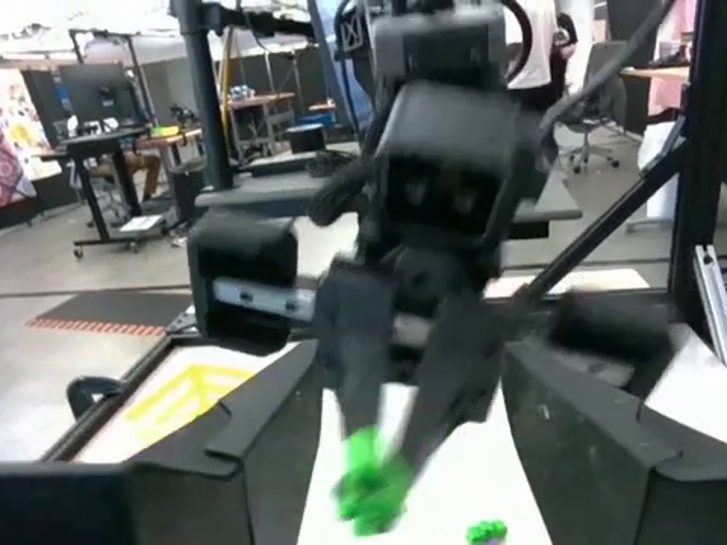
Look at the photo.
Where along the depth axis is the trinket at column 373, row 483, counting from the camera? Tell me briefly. Roughly 13 centimeters.
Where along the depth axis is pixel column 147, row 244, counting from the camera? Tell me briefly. Roughly 431 centimeters.
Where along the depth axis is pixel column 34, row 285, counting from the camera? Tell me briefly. Roughly 374 centimeters.
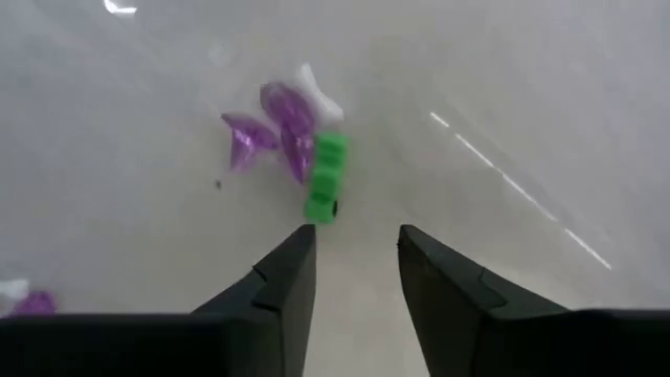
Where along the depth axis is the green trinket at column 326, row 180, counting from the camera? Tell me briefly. Roughly 13 centimeters.
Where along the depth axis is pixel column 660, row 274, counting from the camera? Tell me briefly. Roughly 13 centimeters.
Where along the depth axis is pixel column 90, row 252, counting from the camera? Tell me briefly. Roughly 15 centimeters.
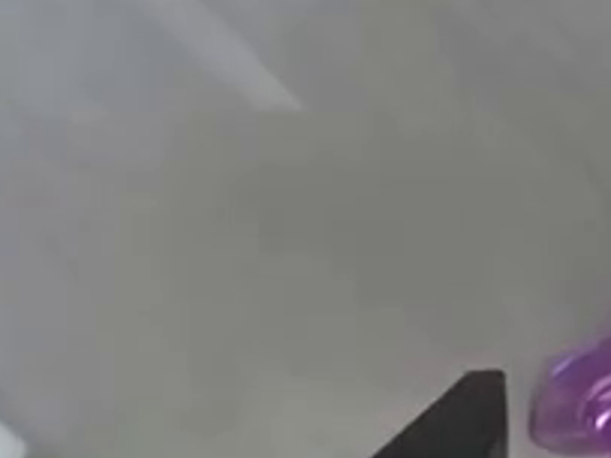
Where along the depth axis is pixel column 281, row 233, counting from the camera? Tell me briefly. Roughly 12 centimeters.
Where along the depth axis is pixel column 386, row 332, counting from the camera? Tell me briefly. Roughly 12 centimeters.
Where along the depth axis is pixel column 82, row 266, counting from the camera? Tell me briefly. Roughly 13 centimeters.
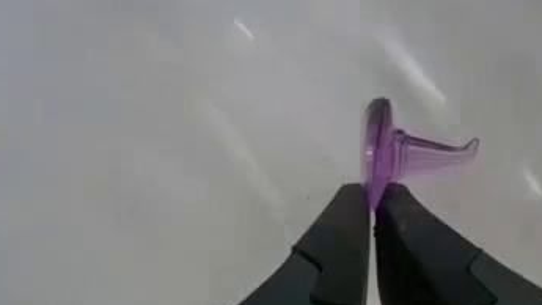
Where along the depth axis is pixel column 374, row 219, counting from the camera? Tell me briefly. Roughly 9 centimeters.
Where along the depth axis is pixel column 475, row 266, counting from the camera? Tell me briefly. Roughly 7 centimeters.
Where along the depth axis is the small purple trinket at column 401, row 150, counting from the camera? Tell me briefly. Roughly 17 centimeters.
